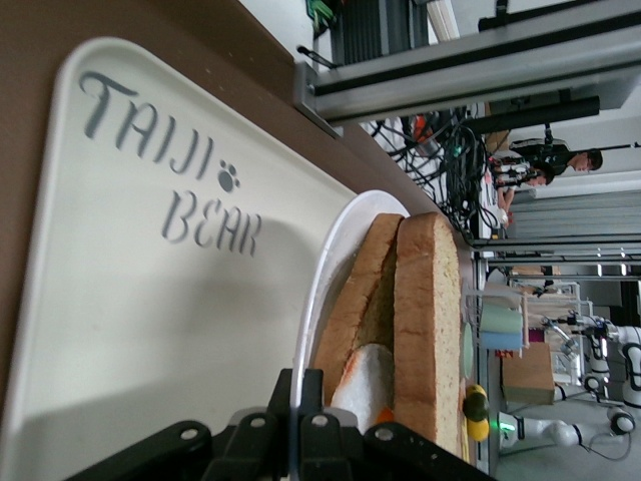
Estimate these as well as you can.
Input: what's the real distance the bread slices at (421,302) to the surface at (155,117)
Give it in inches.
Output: 6.5in
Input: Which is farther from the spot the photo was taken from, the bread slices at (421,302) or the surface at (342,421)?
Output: the bread slices at (421,302)
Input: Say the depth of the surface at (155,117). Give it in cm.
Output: 19.5cm
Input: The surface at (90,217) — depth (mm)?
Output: 165mm
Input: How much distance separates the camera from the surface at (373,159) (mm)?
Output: 482mm
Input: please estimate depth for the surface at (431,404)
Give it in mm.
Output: 184mm
